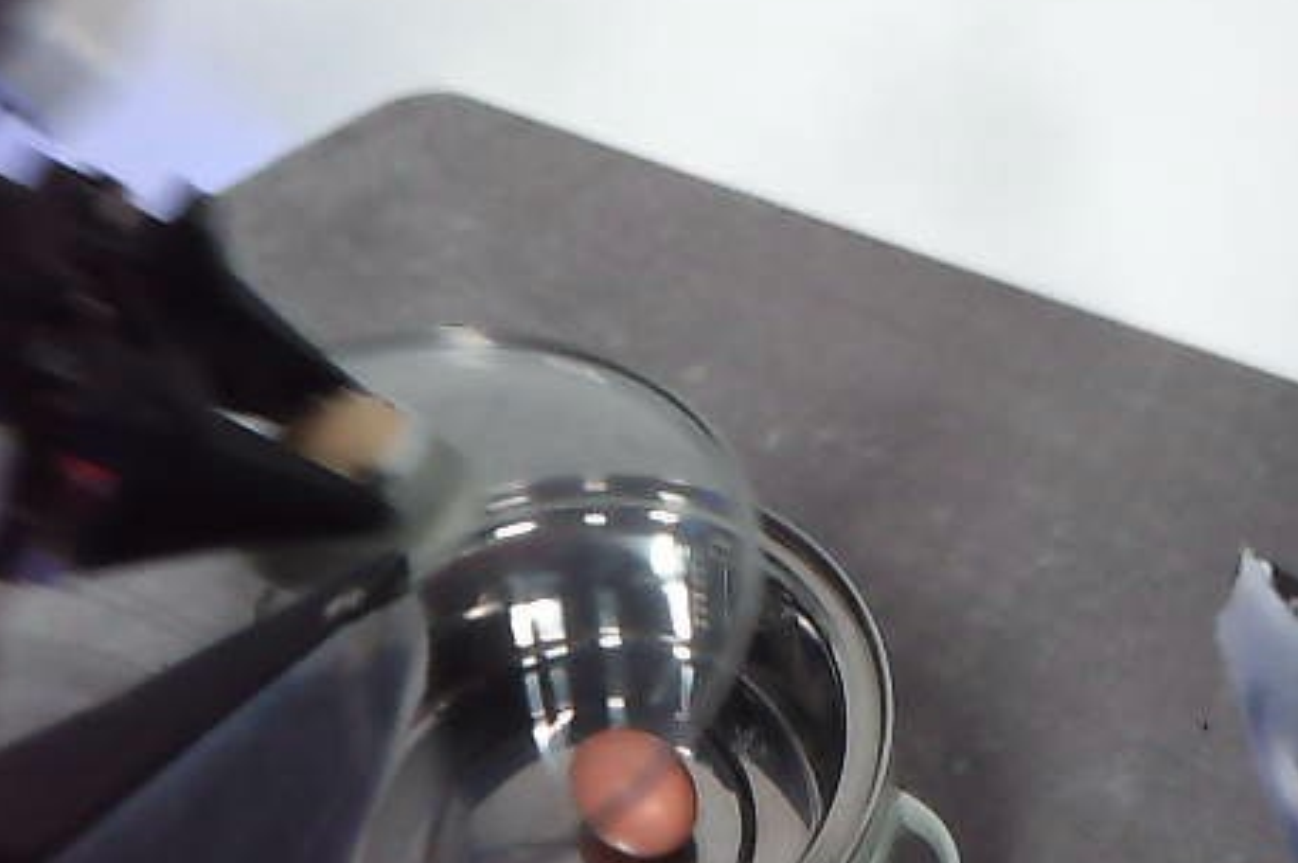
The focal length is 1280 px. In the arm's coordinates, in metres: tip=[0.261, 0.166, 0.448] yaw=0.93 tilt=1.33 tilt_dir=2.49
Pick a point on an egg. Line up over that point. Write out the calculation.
Egg: at (637, 790)
Going straight down, the gripper lands: below the image
Gap right in the image ≈ -0.050 m
Gap up in the image ≈ 0.227 m
Image right, in the arm's axes = (cos(yaw), sin(yaw)) = (cos(0.93), sin(0.93)) = (0.598, 0.802)
Image up, in the arm's axes = (-sin(yaw), cos(yaw)) = (-0.802, 0.598)
Move = gap right * image right + gap up * image up = -0.050 * (0.598, 0.802) + 0.227 * (-0.802, 0.598) = (-0.212, 0.096) m
Goal = tip + move = (0.261, 0.166) + (-0.212, 0.096) = (0.049, 0.262) m
Length of the move = sqrt((-0.212)^2 + 0.096^2) = 0.233 m
Lined up to begin with (within 0.02 m)? 0.233 >= 0.02, so no
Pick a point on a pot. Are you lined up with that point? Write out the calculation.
Pot: at (856, 665)
Going straight down, the gripper lands: below the image
Gap right in the image ≈ 0.033 m
Gap up in the image ≈ 0.235 m
Image right, in the arm's axes = (cos(yaw), sin(yaw)) = (cos(0.93), sin(0.93)) = (0.598, 0.802)
Image up, in the arm's axes = (-sin(yaw), cos(yaw)) = (-0.802, 0.598)
Move = gap right * image right + gap up * image up = 0.033 * (0.598, 0.802) + 0.235 * (-0.802, 0.598) = (-0.169, 0.167) m
Goal = tip + move = (0.261, 0.166) + (-0.169, 0.167) = (0.092, 0.333) m
Length of the move = sqrt((-0.169)^2 + 0.167^2) = 0.238 m
Lined up (within 0.02 m)? 0.238 >= 0.02, so no
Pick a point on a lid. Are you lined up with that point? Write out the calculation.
Lid: at (589, 486)
Going straight down, the gripper lands: below the image
Gap right in the image ≈ -0.082 m
Gap up in the image ≈ 0.317 m
Image right, in the arm's axes = (cos(yaw), sin(yaw)) = (cos(0.93), sin(0.93)) = (0.598, 0.802)
Image up, in the arm's axes = (-sin(yaw), cos(yaw)) = (-0.802, 0.598)
Move = gap right * image right + gap up * image up = -0.082 * (0.598, 0.802) + 0.317 * (-0.802, 0.598) = (-0.303, 0.124) m
Goal = tip + move = (0.261, 0.166) + (-0.303, 0.124) = (-0.042, 0.290) m
Length of the move = sqrt((-0.303)^2 + 0.124^2) = 0.327 m
Lined up (within 0.02 m)? 0.327 >= 0.02, so no
